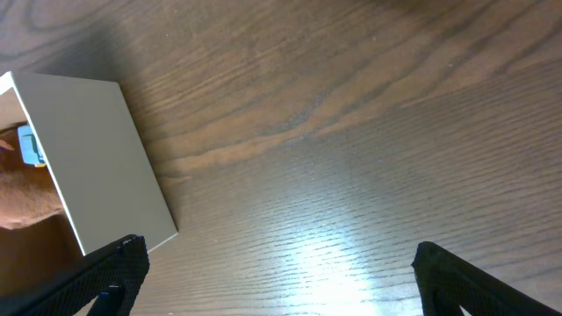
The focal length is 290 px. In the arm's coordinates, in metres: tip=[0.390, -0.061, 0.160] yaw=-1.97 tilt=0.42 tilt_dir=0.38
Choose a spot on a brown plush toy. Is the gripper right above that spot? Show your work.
Brown plush toy: at (30, 200)
Going straight down, the gripper lands at: (336, 171)
Gap right in the picture ≈ -0.319 m
Gap up in the picture ≈ -0.041 m
Picture right, in the arm's axes = (cos(yaw), sin(yaw)) = (cos(-1.97), sin(-1.97)) = (-0.389, -0.921)
Picture up, in the arm's axes = (-sin(yaw), cos(yaw)) = (0.921, -0.389)
Move = gap right × picture right + gap up × picture up = -0.319 × (-0.389, -0.921) + (-0.041) × (0.921, -0.389) = (0.086, 0.310) m
New position = tip + move = (0.390, -0.061) + (0.086, 0.310) = (0.476, 0.249) m
Length of the move = √(0.086² + 0.310²) = 0.322 m
Lined up (within 0.02 m)? 0.322 ≥ 0.02, so no
